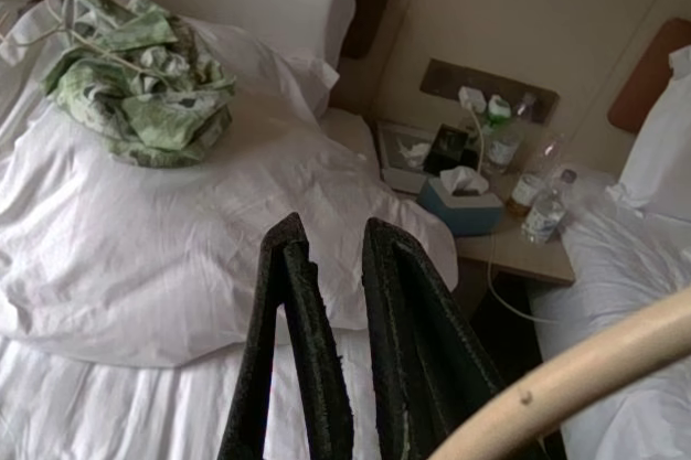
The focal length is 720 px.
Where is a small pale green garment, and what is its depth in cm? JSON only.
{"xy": [161, 118], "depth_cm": 95.9}
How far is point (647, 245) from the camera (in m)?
1.66
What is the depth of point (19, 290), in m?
0.98
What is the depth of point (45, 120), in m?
0.97
